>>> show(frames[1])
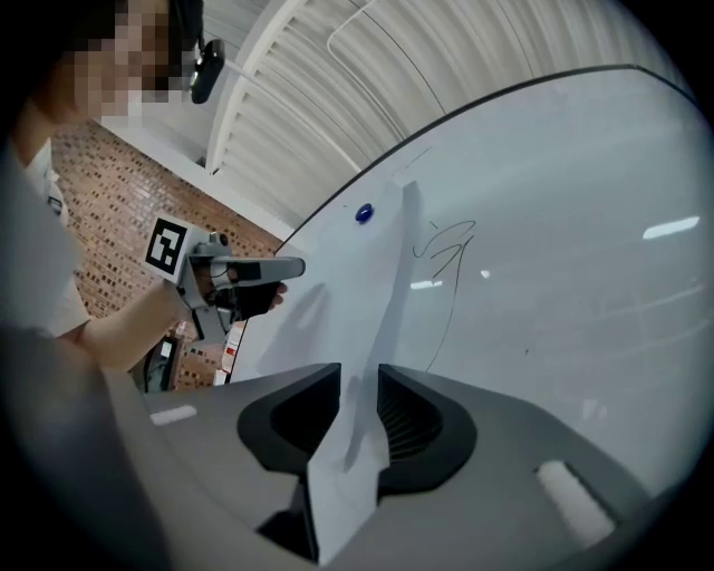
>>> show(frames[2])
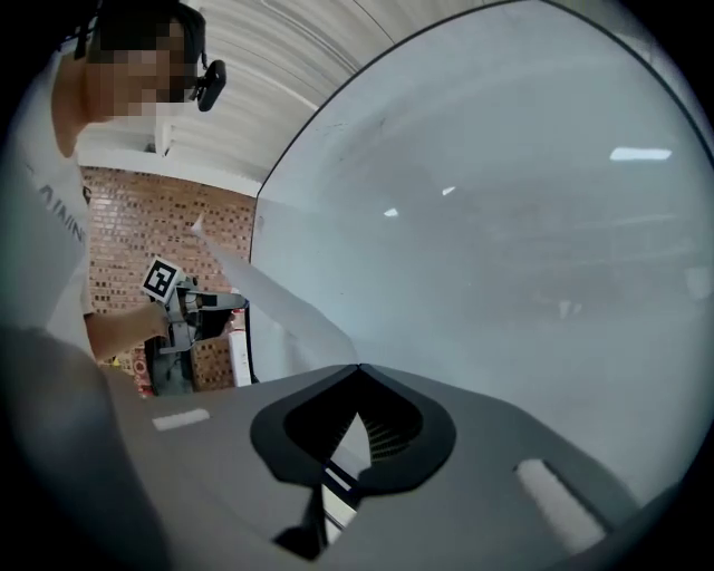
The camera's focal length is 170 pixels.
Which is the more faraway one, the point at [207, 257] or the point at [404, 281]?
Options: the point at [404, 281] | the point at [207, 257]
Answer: the point at [207, 257]
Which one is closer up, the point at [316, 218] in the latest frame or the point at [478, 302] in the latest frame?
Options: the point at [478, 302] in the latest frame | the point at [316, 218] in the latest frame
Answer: the point at [478, 302] in the latest frame
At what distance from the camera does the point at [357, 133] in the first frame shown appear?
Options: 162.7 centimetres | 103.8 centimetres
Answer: 103.8 centimetres
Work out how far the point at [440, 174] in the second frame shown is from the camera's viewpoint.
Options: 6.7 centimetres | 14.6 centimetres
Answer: 14.6 centimetres
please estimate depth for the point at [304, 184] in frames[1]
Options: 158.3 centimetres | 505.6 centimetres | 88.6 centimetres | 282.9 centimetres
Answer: 158.3 centimetres
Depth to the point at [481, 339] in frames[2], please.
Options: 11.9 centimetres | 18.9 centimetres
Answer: 11.9 centimetres
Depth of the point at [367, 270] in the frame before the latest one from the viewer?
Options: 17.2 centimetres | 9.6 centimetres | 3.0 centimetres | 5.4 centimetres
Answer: 17.2 centimetres
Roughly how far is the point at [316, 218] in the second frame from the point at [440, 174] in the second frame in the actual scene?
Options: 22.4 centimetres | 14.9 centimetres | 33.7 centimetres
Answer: 22.4 centimetres
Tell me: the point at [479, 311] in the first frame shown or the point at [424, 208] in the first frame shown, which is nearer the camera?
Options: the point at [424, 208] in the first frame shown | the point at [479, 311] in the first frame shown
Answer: the point at [479, 311] in the first frame shown
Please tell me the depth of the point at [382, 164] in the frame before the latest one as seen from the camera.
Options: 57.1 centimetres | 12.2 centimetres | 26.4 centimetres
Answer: 26.4 centimetres
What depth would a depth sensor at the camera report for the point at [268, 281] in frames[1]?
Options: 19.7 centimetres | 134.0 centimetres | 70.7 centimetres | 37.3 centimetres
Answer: 19.7 centimetres
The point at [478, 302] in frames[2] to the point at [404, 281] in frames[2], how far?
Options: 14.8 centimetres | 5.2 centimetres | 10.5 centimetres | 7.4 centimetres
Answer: 7.4 centimetres
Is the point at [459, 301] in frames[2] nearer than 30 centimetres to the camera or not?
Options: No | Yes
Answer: Yes
